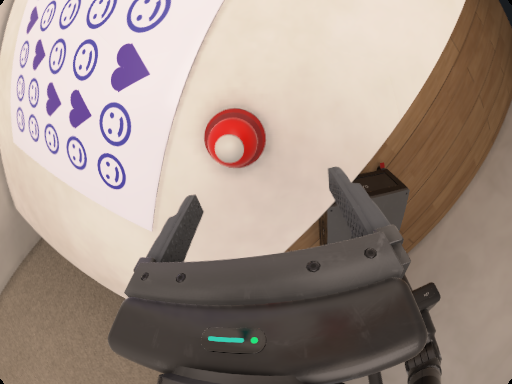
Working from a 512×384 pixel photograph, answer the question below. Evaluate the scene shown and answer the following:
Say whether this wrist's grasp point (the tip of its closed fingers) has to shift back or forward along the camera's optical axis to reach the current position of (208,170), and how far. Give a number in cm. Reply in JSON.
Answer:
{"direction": "forward", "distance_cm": 11.1}

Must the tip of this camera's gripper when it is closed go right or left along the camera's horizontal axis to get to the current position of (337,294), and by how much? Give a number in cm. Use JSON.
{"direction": "right", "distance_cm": 2.0}

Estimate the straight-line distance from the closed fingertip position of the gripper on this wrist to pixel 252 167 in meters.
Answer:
0.11

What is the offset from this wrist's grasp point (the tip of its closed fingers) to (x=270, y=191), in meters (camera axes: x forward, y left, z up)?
(0.125, -0.017, 0.000)

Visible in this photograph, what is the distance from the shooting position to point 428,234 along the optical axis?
1280 mm

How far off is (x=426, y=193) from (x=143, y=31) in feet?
5.73

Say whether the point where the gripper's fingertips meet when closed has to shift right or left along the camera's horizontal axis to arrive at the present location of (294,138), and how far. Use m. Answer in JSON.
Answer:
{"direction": "right", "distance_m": 0.045}

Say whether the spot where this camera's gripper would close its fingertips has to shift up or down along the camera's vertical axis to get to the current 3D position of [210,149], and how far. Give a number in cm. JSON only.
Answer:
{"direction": "up", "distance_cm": 4.9}

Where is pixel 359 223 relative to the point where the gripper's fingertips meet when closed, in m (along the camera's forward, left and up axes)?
(-0.066, -0.049, -0.017)

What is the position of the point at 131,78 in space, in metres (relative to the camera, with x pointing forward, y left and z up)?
(0.191, 0.172, 0.156)

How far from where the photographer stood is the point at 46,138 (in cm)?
22.8

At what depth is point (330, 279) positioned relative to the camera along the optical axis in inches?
2.05

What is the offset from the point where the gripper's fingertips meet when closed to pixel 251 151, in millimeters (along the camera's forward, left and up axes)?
(60, 9, 46)

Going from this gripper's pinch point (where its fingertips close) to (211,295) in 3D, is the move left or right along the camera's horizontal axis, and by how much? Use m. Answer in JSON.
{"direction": "left", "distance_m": 0.019}

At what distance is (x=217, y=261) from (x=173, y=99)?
0.22 meters

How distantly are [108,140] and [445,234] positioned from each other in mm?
2203

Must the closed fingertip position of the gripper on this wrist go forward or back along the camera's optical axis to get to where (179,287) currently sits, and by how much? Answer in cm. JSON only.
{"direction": "back", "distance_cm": 9.2}

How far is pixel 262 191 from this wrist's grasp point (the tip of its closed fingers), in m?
0.13

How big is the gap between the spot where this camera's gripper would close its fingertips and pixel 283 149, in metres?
0.11

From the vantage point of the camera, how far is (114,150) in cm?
24.8
